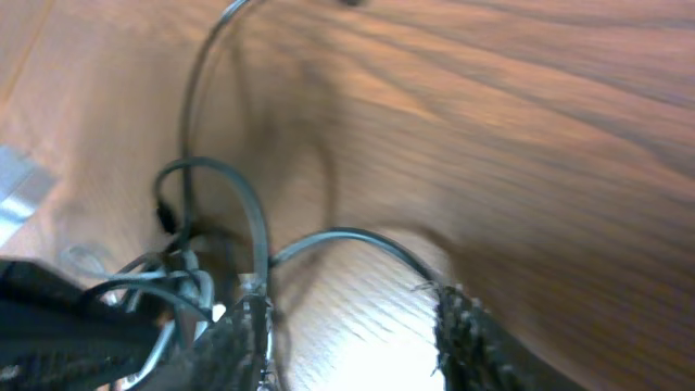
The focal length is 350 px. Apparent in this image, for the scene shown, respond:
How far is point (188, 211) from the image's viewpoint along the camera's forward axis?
0.787 ft

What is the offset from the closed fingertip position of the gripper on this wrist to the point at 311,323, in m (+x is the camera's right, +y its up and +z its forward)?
(-0.015, -0.025, 0.069)

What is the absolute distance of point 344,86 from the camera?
0.618 feet

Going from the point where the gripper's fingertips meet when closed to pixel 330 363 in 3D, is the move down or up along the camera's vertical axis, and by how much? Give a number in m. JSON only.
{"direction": "down", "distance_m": 0.039}

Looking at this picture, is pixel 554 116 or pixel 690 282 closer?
pixel 690 282

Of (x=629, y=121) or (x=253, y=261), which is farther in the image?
(x=253, y=261)

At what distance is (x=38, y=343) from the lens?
0.487 feet

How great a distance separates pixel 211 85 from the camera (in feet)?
0.867

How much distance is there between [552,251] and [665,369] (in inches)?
1.58

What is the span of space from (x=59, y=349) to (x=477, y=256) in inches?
7.18

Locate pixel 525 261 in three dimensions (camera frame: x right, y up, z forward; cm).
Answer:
(6.2, -2.3, 12.1)

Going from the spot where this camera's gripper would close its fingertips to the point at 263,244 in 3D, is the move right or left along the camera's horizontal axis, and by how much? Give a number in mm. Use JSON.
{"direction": "left", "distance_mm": 44}

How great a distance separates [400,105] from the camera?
0.165 meters

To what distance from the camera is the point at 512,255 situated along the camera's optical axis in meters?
0.124

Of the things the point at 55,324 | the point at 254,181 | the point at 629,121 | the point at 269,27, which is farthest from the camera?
the point at 269,27

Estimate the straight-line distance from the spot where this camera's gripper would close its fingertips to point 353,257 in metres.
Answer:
0.065

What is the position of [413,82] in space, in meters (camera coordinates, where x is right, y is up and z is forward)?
(0.032, 0.052, 0.165)

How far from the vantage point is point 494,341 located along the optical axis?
2.82 inches

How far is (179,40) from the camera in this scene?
31.4 cm

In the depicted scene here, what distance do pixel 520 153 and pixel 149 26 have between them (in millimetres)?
390

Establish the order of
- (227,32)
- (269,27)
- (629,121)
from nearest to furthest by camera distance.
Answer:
(629,121), (269,27), (227,32)

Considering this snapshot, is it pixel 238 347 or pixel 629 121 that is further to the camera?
pixel 629 121

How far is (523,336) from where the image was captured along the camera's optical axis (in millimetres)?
116

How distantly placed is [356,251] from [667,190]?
110mm

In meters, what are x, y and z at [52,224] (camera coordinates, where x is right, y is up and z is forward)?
(-0.316, -0.033, 0.377)

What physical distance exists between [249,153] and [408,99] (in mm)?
107

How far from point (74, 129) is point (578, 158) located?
0.501 metres
